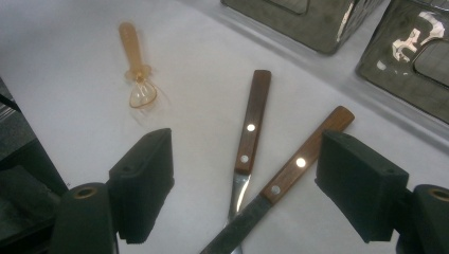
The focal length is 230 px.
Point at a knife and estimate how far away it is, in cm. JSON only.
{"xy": [228, 239], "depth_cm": 15.4}
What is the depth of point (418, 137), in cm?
17.6
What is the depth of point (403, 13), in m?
0.145
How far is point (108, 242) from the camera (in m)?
0.049
